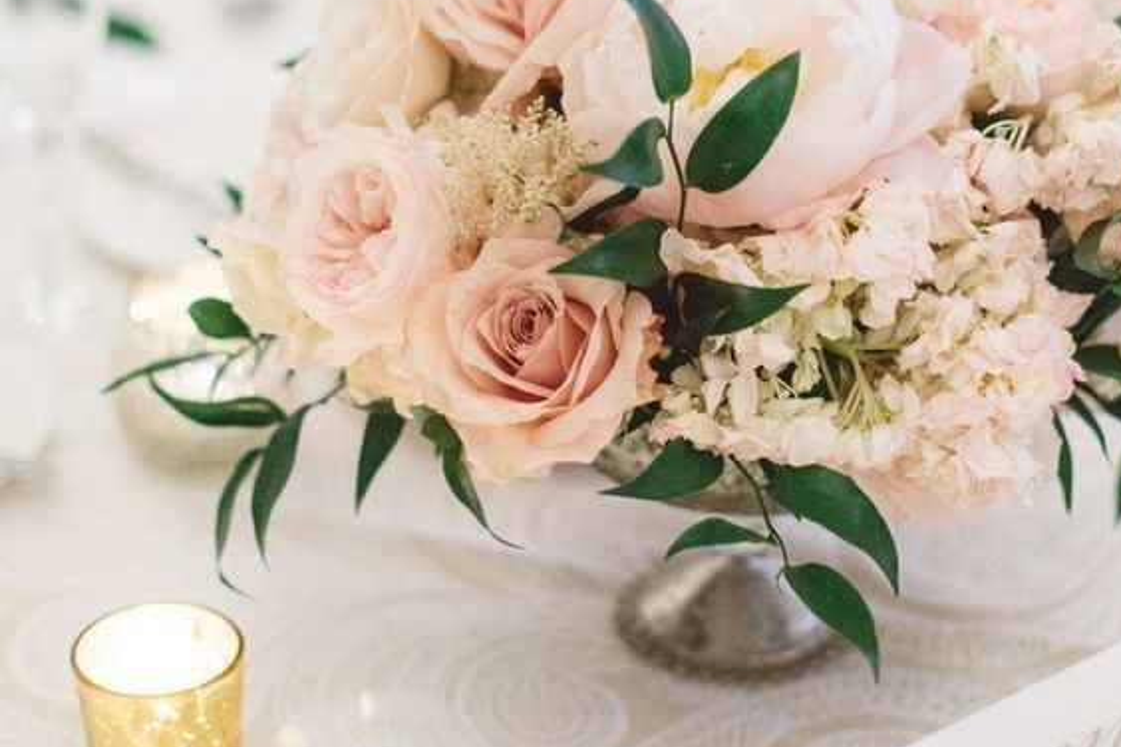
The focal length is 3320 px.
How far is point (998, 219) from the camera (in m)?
1.051
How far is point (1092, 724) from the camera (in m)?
1.048
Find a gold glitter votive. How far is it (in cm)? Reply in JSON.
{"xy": [161, 714], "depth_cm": 107.4}
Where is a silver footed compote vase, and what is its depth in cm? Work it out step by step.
Position in the image: (716, 595)
Endpoints: (601, 451), (780, 678)
Apparent span = √((780 − 601)² + (678 − 451)²) = 289 px
Physical span ≈ 10.3 cm
Distance from the camera = focal length × physical span / apparent span = 3320 × 10.3 / 289 = 118.3 cm
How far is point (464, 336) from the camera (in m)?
1.022
